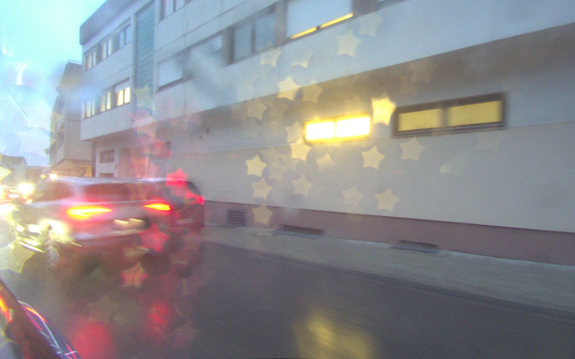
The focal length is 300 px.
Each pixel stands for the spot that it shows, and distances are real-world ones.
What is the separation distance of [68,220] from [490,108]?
25.4 ft

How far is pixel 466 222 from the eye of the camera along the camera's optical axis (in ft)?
19.7

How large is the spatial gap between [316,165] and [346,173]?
965mm

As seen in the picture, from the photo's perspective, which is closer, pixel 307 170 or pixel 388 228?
pixel 388 228

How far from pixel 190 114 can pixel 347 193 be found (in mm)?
6684

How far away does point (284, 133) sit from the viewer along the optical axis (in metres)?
9.16

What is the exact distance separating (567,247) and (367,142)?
13.6 feet

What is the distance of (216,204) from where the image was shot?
11.3 m

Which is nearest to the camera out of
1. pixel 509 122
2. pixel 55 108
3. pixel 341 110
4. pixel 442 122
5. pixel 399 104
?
pixel 509 122

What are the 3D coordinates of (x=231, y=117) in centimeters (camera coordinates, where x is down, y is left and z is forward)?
(-217, 188, 1089)

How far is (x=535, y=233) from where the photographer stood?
5.33 m

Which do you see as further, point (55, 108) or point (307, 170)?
point (55, 108)

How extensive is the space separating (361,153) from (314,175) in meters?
1.50

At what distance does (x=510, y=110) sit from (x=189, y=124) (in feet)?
35.8

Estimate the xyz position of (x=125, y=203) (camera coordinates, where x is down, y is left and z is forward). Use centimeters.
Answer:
(37, 239, 453)

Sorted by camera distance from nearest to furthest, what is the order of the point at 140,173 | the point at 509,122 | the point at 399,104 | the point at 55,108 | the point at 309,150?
the point at 509,122, the point at 399,104, the point at 309,150, the point at 140,173, the point at 55,108

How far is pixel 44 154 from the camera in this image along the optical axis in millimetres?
44143

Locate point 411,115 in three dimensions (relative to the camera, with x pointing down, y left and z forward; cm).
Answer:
(-150, -312, 724)

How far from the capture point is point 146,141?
1512 cm

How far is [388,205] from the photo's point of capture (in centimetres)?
704

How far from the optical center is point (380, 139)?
7.20 metres

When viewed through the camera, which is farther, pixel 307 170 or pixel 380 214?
pixel 307 170

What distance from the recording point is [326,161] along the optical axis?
816 centimetres
